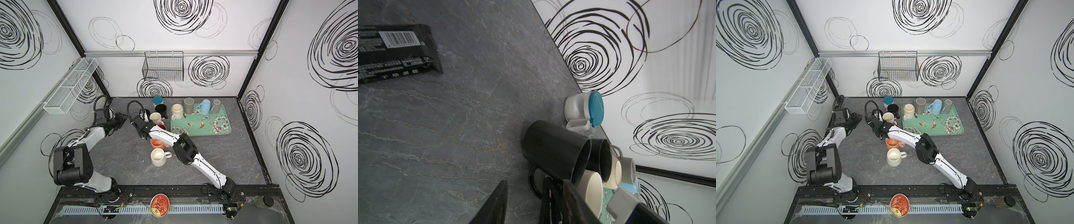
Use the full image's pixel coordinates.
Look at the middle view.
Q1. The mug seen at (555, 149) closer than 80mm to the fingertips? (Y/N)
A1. N

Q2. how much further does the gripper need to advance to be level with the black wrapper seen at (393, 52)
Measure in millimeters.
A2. 79mm in the pointing direction.

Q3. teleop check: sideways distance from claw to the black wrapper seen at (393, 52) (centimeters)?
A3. Something like 14.2cm left.

